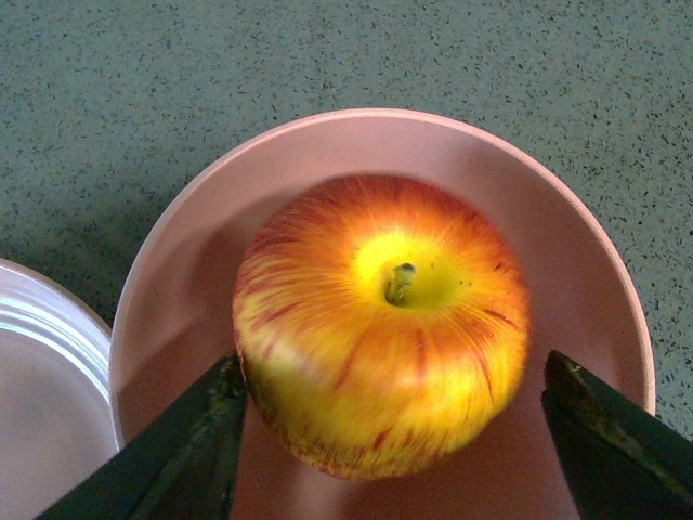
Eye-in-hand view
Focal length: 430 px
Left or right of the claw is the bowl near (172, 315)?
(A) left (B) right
(A)
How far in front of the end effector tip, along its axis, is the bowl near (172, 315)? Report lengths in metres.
0.017 metres
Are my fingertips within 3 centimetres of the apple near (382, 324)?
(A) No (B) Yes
(B)
